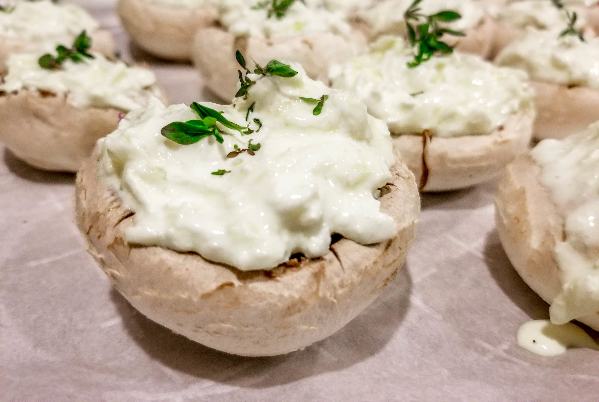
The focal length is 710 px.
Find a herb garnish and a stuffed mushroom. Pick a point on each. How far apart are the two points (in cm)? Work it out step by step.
Herb garnish: at (199, 126), depth ~ 10.6 cm
Stuffed mushroom: at (250, 214), depth ~ 9.8 cm
Gap in the image plane ~ 1.5 cm
Depth gap = 10.6 - 9.8 = 0.8 cm
Distance = sqrt(gap in the image plane**2 + depth gap**2) = sqrt(1.5**2 + 0.8**2) = 1.7 cm
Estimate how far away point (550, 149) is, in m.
0.132
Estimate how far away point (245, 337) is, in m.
0.102
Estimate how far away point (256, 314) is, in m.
0.099
